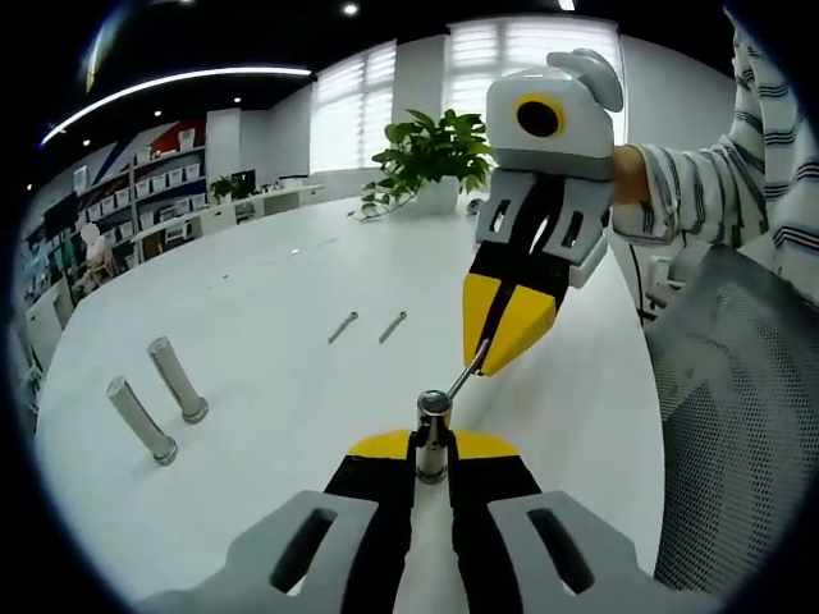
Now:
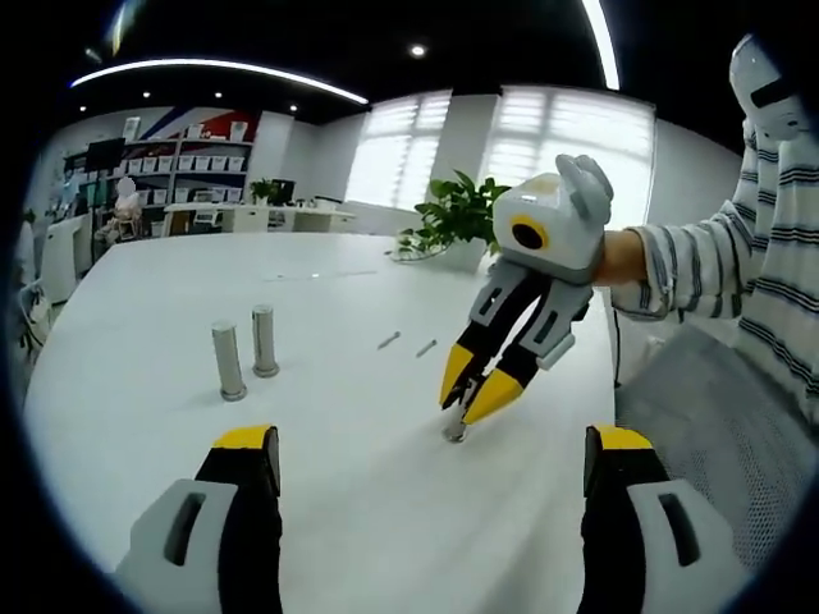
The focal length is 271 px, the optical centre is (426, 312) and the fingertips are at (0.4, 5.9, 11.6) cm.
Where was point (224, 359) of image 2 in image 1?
[135, 422]
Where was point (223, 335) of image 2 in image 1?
[118, 398]
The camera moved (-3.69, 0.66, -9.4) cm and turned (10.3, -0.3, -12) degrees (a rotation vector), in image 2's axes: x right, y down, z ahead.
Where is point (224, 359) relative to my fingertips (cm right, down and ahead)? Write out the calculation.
In image 1: (135, 422)
Lens distortion: too large to triangulate
Depth ≈ 16.3 cm
Right of the camera ≈ -15.5 cm
Down from the camera ≈ 3.6 cm
Offset = (right, down, depth) - fingertips = (-15.5, 3.6, 16.3) - (0.4, 5.9, 11.6) = (-15.9, -2.3, 4.7) cm
If I closed now, would that point be between the fingertips? no
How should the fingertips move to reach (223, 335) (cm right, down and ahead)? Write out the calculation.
In image 1: (118, 398)
Lens distortion: too large to triangulate
Depth ≈ 15.7 cm
Right of the camera ≈ -14.9 cm
Down from the camera ≈ 1.7 cm
Offset = (right, down, depth) - fingertips = (-14.9, 1.7, 15.7) - (0.4, 5.9, 11.6) = (-15.3, -4.2, 4.1) cm
If I closed now, would that point be between the fingertips? no
